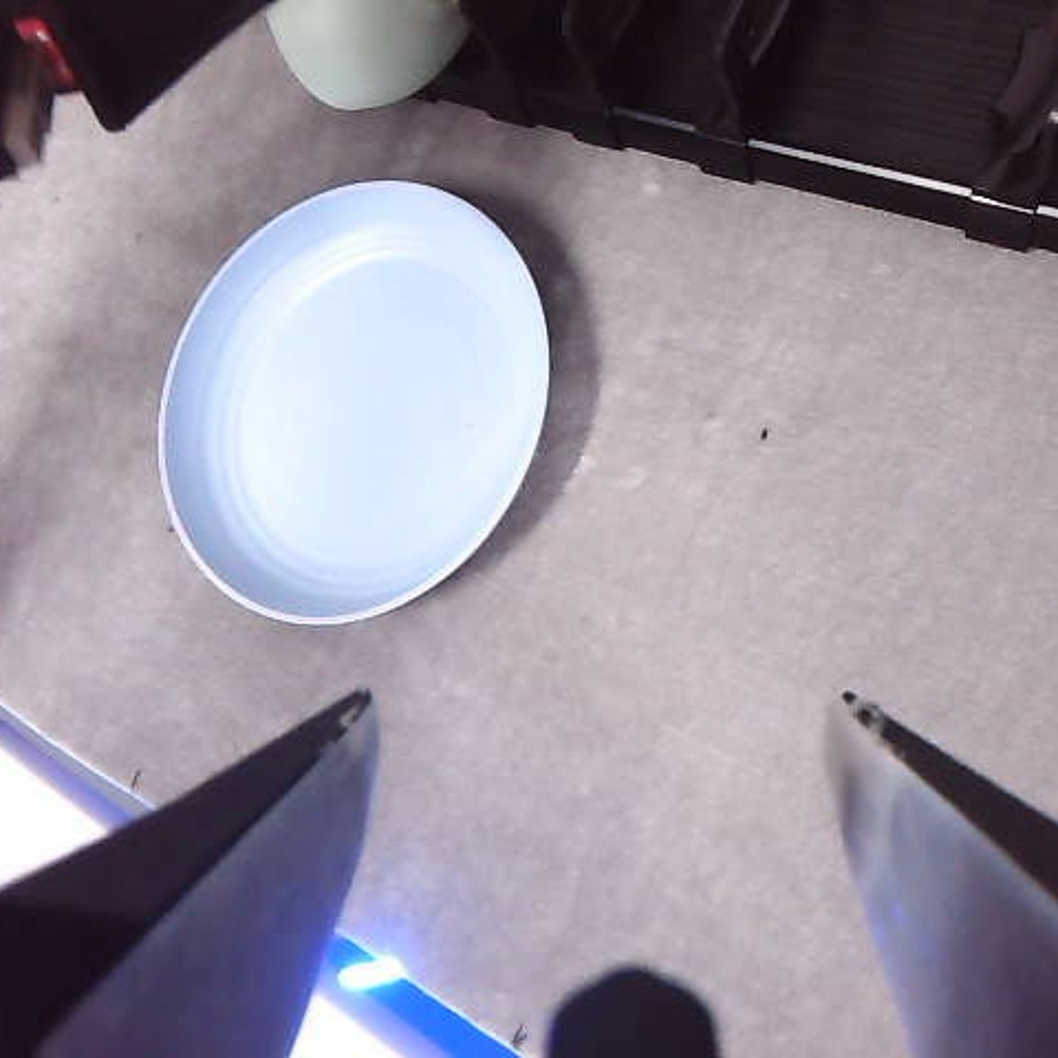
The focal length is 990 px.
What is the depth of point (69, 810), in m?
0.48
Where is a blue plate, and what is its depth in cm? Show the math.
Pixel: (355, 397)
Endpoints: (251, 608), (457, 196)
Apparent size = √((457 − 251)² + (608 − 196)²) = 461 px
True size ≈ 20.2 cm
Distance = focal length × true size ÷ apparent size = 990 × 20.2 ÷ 461 = 43.4 cm
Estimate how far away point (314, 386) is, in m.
0.47
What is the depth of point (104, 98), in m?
0.30
